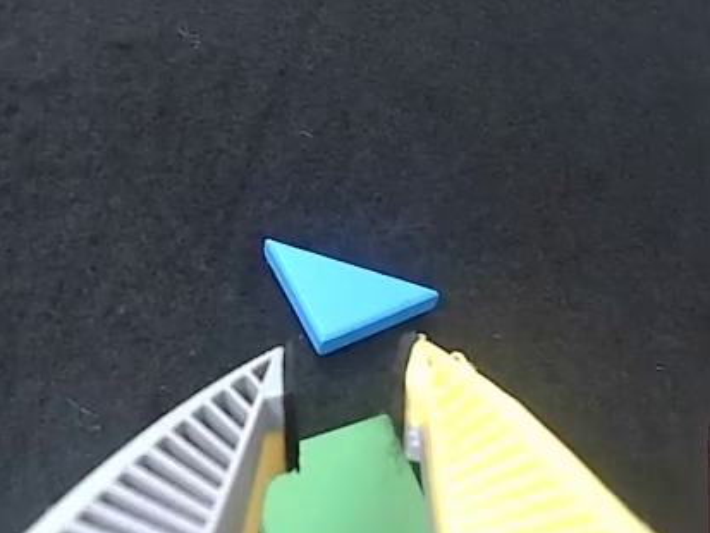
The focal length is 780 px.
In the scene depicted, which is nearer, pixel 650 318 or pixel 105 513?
pixel 105 513

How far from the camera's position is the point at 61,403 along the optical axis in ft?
0.523

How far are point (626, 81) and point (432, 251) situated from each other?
0.294 ft

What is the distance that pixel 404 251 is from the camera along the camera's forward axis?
0.189 meters

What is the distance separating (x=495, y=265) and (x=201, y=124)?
0.084m

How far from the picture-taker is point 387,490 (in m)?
0.149

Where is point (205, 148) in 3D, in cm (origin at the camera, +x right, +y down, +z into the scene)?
(-3.9, -3.0, 20.0)

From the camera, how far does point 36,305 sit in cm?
17.0

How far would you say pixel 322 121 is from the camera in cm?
21.0

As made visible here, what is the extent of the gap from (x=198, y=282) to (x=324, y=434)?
0.045 m

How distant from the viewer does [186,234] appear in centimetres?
18.5

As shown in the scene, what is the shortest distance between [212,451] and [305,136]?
0.391 ft

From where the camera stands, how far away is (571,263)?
19.3 cm

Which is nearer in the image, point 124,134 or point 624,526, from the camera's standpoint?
point 624,526

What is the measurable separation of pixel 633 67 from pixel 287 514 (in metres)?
0.168

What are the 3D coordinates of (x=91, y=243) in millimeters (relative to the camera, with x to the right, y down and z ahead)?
(-61, -5, 181)

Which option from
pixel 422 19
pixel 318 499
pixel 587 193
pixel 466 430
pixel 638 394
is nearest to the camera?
pixel 466 430

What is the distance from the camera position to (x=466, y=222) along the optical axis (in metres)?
0.196

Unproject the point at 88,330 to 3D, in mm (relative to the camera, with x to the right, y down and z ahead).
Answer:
(-58, 14, 169)

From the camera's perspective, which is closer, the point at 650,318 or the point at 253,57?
the point at 650,318

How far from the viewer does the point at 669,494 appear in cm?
16.5

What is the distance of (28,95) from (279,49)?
2.75 inches

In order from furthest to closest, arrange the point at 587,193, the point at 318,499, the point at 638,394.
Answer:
the point at 587,193 > the point at 638,394 > the point at 318,499
